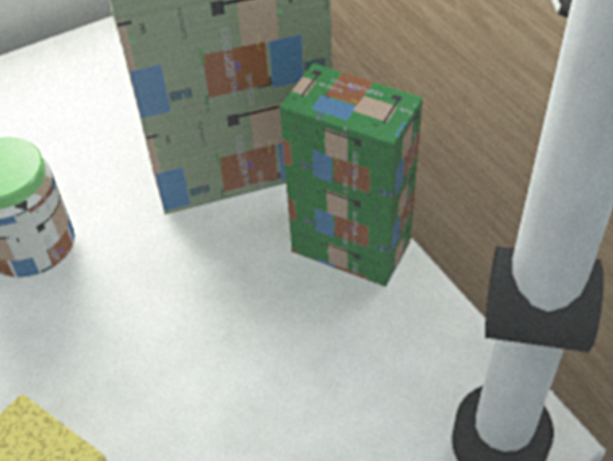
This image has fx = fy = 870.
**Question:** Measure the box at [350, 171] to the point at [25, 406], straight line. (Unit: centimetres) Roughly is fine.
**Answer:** 31

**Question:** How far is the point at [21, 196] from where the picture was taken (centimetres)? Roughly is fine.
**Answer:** 73

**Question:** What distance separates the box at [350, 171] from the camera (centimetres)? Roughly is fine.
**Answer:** 69

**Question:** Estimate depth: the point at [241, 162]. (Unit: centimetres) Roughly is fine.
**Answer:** 83

